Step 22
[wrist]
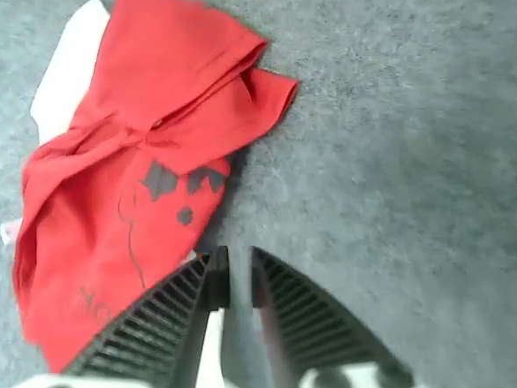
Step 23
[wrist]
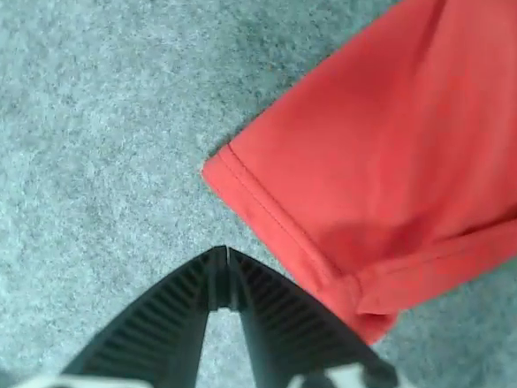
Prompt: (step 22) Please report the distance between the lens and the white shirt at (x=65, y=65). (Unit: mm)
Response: 270

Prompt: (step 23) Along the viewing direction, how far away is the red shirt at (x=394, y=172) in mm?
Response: 202

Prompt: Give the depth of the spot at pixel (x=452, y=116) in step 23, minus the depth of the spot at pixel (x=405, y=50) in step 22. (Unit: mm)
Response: -59

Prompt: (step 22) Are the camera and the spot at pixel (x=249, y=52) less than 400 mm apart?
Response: Yep

